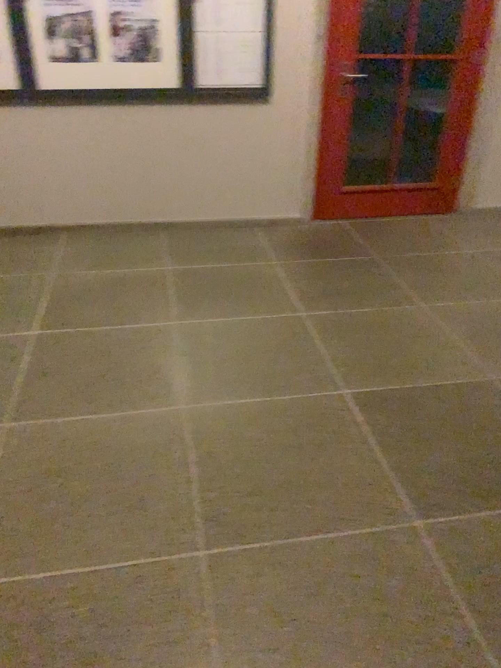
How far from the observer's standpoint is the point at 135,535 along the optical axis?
1.67m

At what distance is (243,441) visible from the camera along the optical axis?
2053mm

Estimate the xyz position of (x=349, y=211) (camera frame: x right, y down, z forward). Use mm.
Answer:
(757, -871, 4188)

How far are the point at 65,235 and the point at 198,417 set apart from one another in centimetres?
217

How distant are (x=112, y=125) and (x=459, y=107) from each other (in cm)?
245

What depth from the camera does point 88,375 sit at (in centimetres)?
237

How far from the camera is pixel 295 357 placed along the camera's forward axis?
8.37 feet

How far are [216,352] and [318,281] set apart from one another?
0.96 m

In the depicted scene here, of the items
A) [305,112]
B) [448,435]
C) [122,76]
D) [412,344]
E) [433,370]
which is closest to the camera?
[448,435]

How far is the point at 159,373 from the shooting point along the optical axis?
95.0 inches

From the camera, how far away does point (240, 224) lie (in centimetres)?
401

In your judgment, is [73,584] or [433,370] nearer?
[73,584]

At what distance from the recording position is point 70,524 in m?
1.70

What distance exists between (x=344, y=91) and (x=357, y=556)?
3.15 metres

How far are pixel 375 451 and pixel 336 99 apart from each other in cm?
267

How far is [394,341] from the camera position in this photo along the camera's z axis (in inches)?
105

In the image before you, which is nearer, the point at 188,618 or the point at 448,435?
the point at 188,618

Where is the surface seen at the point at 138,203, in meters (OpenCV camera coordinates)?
(-0.77, -0.86, 3.86)

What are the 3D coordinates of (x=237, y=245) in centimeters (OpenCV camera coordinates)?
(-8, -55, 372)

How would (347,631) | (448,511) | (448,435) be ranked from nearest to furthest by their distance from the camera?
(347,631) → (448,511) → (448,435)

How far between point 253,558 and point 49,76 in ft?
10.1

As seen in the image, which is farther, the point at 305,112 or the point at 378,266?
the point at 305,112

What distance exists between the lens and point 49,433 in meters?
2.06
